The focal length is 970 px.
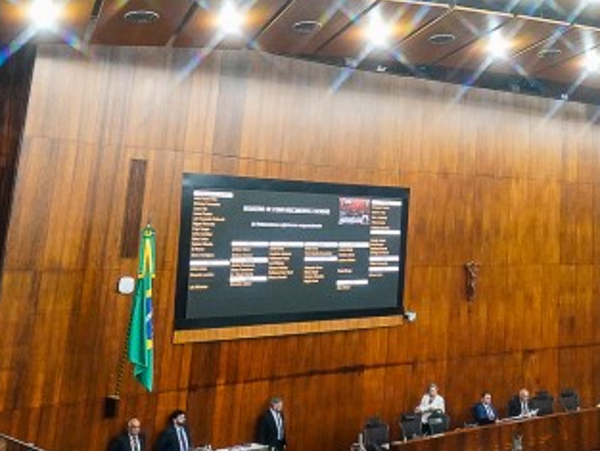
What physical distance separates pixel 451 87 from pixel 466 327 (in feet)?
12.3

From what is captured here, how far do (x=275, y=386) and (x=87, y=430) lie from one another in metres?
2.58

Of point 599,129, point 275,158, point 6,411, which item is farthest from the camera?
point 599,129

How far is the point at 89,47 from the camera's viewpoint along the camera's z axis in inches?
463

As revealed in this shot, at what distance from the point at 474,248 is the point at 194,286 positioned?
16.2 feet

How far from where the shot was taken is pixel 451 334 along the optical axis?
1469 cm

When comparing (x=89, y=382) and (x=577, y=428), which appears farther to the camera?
(x=577, y=428)

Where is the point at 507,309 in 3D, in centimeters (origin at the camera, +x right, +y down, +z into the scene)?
(335, 136, 1537)

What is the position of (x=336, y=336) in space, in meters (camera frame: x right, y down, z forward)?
(0.54, 1.55, 13.54)

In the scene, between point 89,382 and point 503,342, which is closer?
point 89,382

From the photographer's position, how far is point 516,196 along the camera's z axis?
51.4 feet

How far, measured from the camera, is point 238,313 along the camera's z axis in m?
12.6

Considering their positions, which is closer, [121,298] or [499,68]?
[121,298]

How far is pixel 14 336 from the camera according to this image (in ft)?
36.2

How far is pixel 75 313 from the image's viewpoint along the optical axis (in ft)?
37.6

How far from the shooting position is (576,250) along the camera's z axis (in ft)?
53.8

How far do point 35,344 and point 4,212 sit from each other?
1574 mm

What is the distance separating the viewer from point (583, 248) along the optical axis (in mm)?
16499

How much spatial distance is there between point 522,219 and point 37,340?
811 centimetres

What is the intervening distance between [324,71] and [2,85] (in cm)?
434

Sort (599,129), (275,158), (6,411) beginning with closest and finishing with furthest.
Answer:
1. (6,411)
2. (275,158)
3. (599,129)

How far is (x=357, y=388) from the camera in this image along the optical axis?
13.7 meters

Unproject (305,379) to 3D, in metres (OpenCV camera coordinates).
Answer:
(0.11, 2.08, 13.25)
